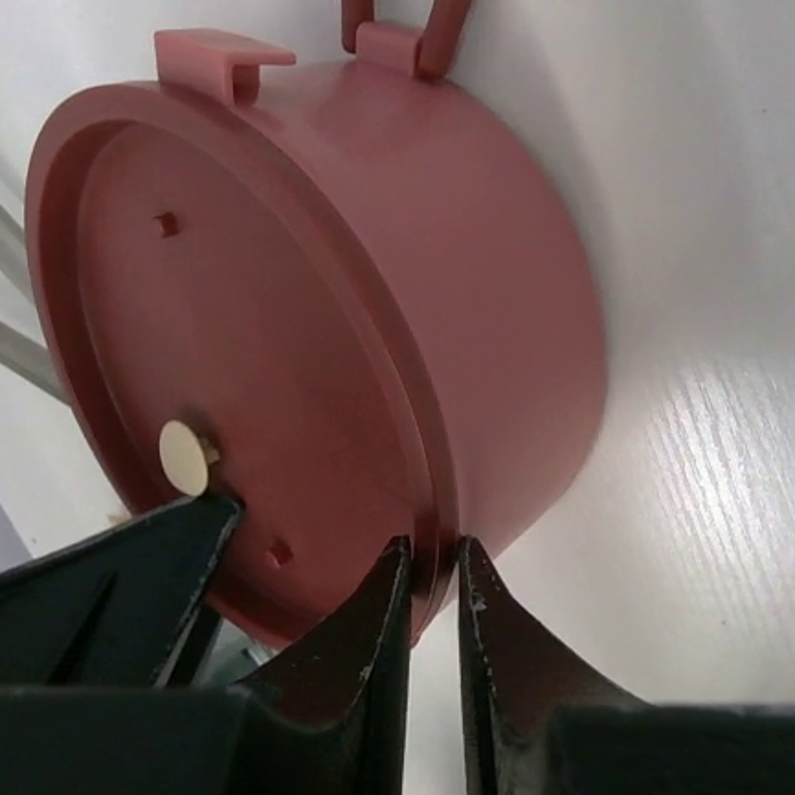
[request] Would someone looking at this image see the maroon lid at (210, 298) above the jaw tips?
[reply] Yes.
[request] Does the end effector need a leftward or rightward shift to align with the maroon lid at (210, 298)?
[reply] Pretty sure it's left.
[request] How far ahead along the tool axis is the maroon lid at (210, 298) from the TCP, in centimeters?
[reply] Around 4.8 centimeters forward.
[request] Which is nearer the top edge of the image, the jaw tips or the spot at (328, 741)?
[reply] The jaw tips are nearer the top of the image than the spot at (328, 741).
